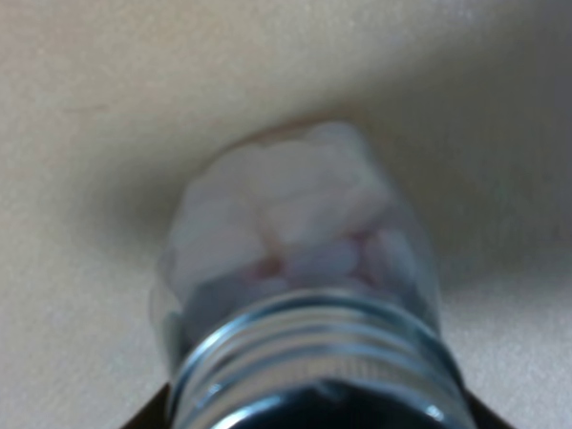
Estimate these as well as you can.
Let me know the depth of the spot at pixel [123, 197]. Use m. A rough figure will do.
0.12 metres
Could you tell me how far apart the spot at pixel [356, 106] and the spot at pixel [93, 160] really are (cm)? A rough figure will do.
6 centimetres
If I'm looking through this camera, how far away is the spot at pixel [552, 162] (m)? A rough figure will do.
0.12 metres
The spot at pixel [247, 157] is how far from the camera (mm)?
119 millimetres
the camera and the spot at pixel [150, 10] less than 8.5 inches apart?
Yes
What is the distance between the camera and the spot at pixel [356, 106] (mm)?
119 millimetres
